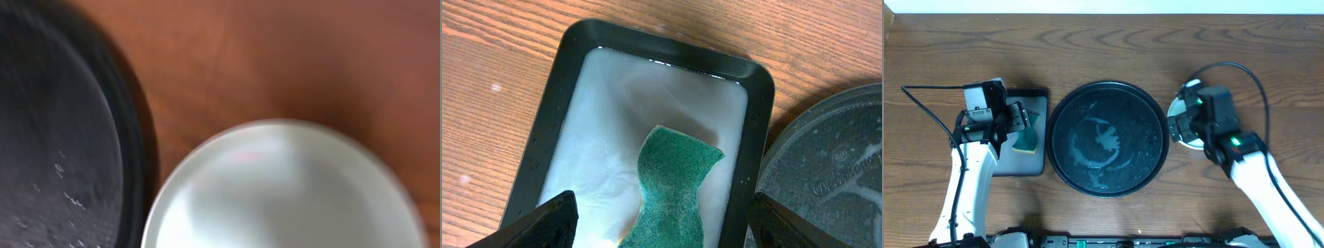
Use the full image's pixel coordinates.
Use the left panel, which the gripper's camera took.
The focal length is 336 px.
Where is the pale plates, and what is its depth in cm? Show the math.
Location: (280, 242)
Endpoints: (143, 238), (426, 238)
Apparent size = 426 - 143 = 283 px
Real size: about 20.3 cm
Distance from the camera = focal length * real size / apparent size = 336 * 20.3 / 283 = 24.1 cm
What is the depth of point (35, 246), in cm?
22.0
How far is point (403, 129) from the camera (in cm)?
27.4
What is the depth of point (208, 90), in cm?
26.3
